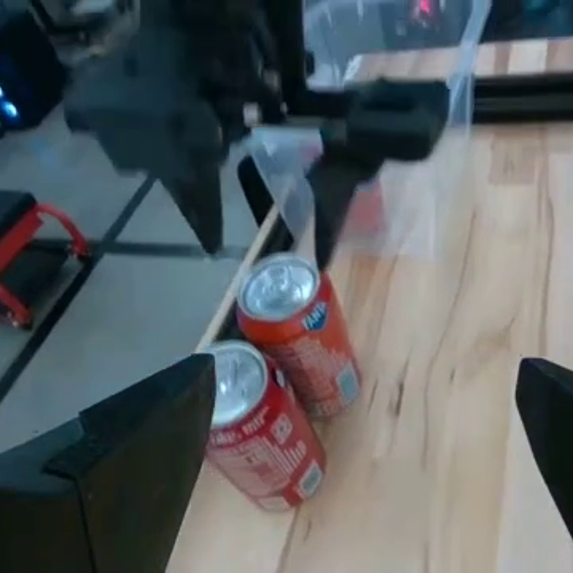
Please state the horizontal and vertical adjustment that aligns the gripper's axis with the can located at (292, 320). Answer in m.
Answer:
left by 0.030 / down by 0.068
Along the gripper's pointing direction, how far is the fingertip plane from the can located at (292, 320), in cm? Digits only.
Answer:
19.1
